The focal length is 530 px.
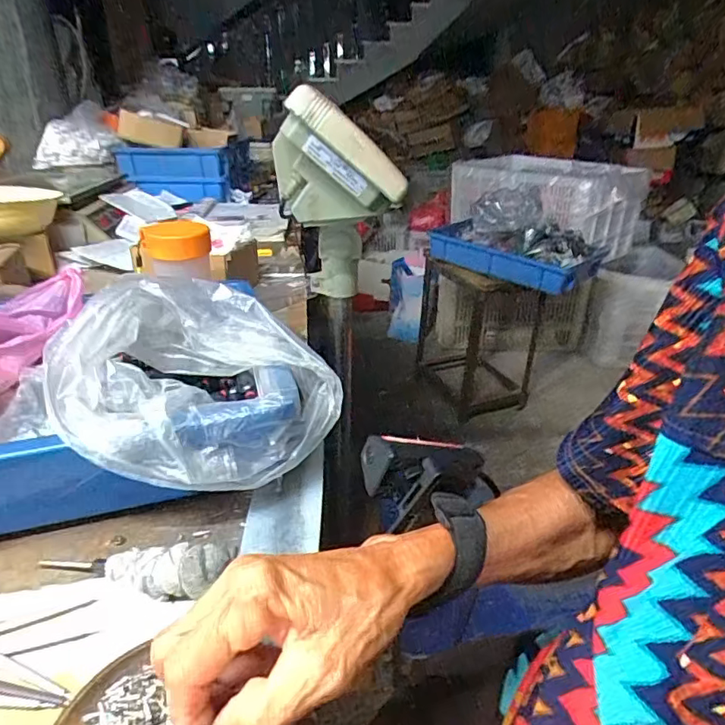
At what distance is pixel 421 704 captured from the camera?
0.366 metres

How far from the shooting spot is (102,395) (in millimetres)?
356

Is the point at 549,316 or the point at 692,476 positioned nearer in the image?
the point at 692,476

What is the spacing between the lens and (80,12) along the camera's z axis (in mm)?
1567

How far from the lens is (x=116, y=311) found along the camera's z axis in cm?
38.2

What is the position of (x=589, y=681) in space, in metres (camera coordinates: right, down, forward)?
(0.104, 0.146, 0.243)

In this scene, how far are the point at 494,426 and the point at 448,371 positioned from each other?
1.232ft

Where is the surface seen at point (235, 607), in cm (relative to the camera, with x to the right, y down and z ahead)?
(-5.0, 9.6, 20.7)

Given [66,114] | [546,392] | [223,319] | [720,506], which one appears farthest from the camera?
[546,392]

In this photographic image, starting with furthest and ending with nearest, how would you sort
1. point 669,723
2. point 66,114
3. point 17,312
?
point 66,114, point 17,312, point 669,723

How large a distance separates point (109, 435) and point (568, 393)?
1.634m

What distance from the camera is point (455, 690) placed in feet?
1.226

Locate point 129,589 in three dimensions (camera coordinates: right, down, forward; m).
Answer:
(-0.138, 0.135, 0.314)

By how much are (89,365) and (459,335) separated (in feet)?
6.071

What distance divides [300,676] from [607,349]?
75.69 inches

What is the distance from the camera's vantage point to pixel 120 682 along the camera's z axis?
0.257m

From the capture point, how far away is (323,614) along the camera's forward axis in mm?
214

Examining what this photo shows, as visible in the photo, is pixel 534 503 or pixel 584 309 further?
pixel 584 309

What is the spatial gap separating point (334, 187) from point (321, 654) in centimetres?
48.7

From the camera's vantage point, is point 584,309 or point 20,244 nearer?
point 20,244

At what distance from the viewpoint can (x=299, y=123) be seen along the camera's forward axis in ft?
1.786

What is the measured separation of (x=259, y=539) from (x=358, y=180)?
1.294 ft

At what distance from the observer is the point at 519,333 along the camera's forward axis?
2.022 meters
